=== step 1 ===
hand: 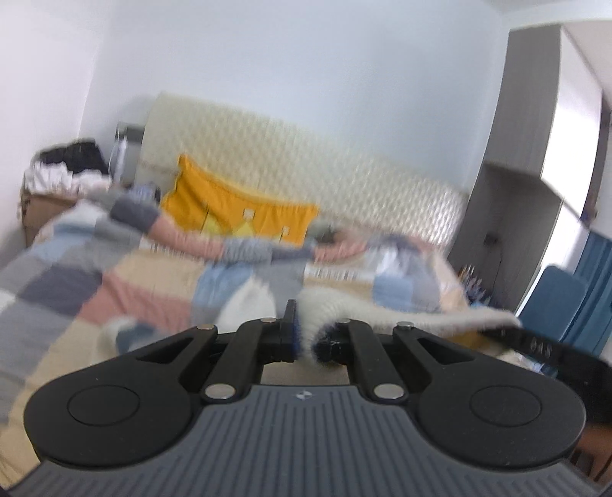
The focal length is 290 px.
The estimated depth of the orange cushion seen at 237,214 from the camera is 112cm.
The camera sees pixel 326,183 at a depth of 135cm.
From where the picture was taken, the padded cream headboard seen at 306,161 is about 130cm away.
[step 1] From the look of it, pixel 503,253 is 160cm from the camera.
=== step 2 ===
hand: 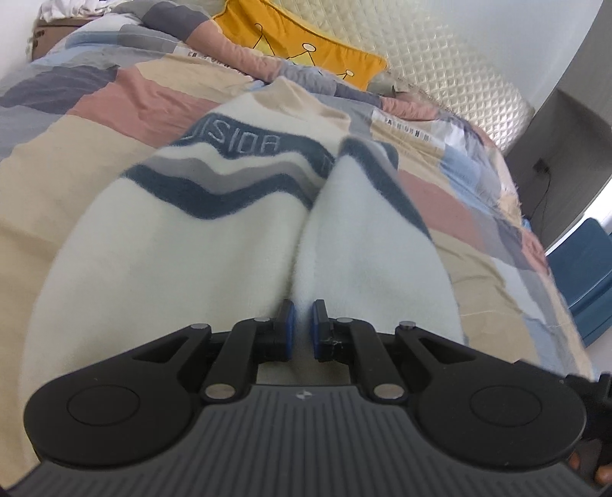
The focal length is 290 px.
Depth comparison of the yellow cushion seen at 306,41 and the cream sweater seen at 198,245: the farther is the yellow cushion.
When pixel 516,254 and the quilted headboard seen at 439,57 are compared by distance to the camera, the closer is pixel 516,254.
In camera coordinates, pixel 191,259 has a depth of 20cm.
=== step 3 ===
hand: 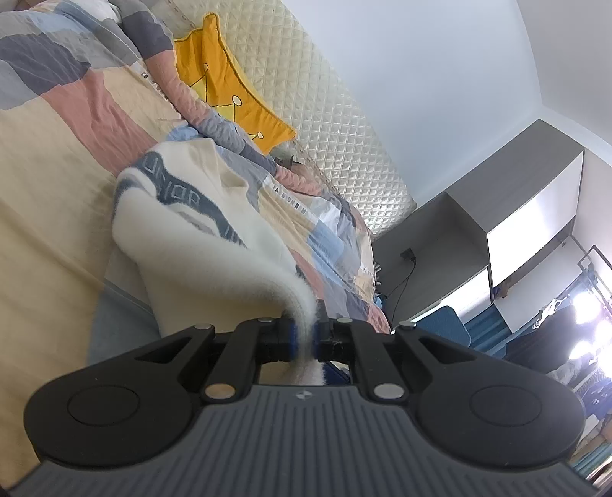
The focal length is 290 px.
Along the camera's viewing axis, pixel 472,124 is 156cm out.
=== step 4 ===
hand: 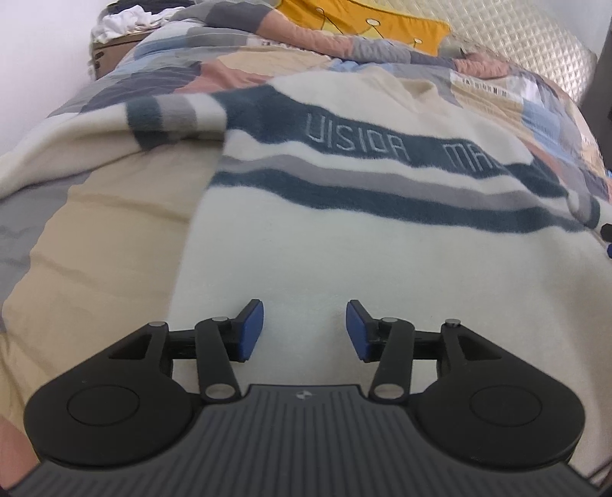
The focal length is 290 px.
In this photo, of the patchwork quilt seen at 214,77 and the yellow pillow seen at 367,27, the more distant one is the yellow pillow.
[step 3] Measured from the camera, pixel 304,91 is 116cm away.
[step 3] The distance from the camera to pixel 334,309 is 83cm.
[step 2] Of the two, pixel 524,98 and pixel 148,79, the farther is pixel 524,98.
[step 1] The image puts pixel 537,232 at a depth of 136cm.
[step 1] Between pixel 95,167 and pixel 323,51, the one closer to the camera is pixel 95,167.
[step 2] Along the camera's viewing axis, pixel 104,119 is 28cm out.
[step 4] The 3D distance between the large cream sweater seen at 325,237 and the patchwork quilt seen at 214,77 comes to 38cm.
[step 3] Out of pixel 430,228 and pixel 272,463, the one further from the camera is pixel 430,228.
